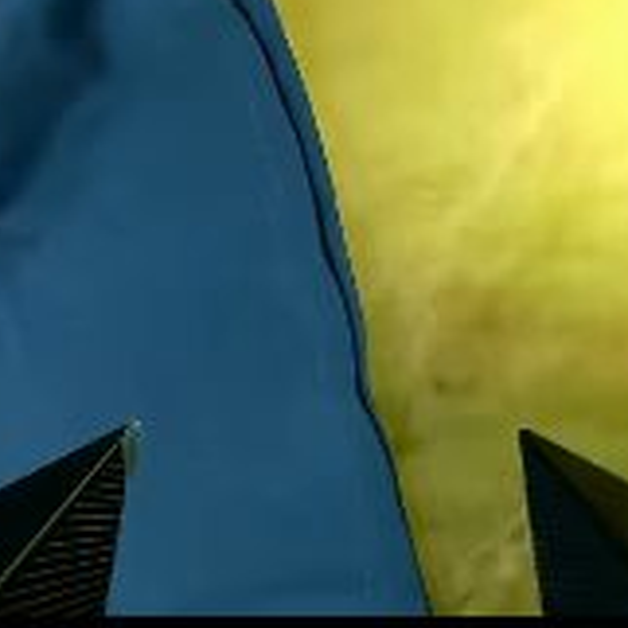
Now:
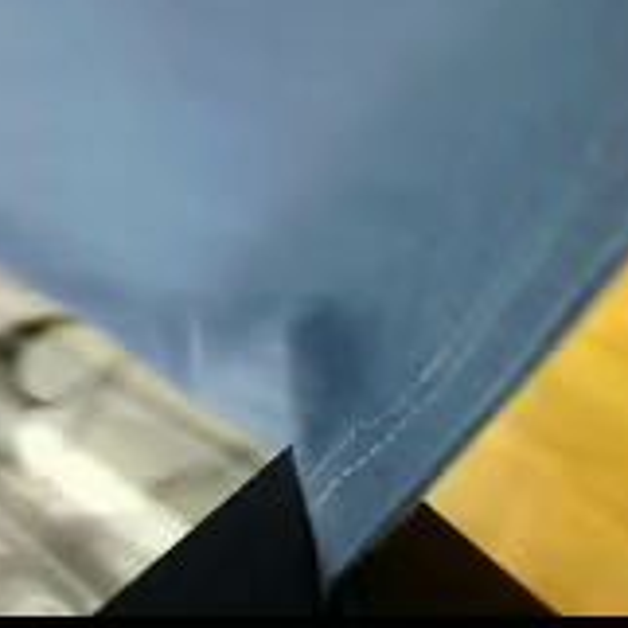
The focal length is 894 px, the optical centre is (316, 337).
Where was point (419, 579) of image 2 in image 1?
on the gripper
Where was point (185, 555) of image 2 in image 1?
on the gripper
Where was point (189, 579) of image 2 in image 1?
on the gripper
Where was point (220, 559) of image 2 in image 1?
on the gripper
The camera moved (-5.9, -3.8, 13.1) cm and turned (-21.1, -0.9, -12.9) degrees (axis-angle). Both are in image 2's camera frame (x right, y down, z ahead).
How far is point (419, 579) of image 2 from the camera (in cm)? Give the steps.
In image 1: it moves with the camera, so can't triangulate
Estimated depth ≈ 12.9 cm
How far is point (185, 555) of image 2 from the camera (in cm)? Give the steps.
In image 1: it moves with the camera, so can't triangulate
Estimated depth ≈ 13.5 cm
